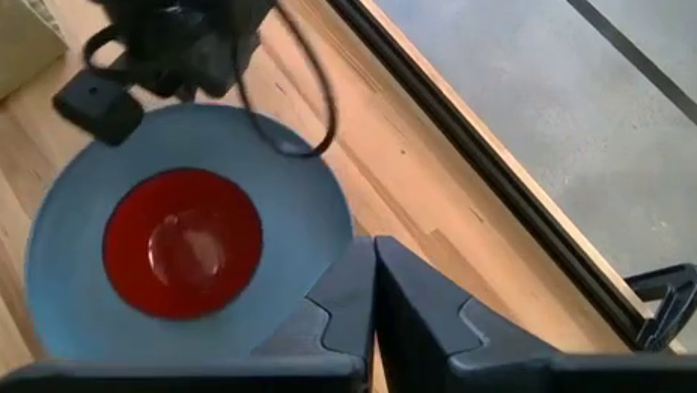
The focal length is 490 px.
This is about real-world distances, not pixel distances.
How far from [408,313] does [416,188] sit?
1.371 feet

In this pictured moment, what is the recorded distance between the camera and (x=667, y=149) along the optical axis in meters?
1.709

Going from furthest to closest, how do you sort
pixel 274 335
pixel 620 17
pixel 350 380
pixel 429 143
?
pixel 620 17
pixel 429 143
pixel 274 335
pixel 350 380

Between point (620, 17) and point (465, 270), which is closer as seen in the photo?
point (465, 270)

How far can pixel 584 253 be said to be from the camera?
47.6 cm

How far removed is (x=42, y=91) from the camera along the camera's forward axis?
1.529ft

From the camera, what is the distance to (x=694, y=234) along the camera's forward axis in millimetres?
1599

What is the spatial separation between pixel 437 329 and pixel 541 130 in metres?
1.732

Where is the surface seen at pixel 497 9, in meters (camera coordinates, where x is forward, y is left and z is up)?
(1.844, -0.563, 0.709)

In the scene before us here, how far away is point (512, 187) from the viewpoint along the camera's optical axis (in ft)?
1.601

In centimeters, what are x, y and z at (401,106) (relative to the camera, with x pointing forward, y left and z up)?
(52.2, -5.6, 9.7)

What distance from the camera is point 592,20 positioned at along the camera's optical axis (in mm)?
1893

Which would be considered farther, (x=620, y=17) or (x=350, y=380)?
(x=620, y=17)

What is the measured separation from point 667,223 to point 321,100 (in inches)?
59.86

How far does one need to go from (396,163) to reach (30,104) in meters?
0.364

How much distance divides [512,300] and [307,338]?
43.6 centimetres

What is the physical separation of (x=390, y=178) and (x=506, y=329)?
423mm

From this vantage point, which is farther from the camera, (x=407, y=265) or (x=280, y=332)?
(x=407, y=265)

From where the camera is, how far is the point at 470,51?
5.722 ft

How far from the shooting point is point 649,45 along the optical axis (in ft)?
6.172

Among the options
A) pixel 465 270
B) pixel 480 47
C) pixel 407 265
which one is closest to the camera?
pixel 407 265

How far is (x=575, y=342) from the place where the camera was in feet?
1.506

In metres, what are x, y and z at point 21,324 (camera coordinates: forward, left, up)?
(0.389, 0.265, -0.104)
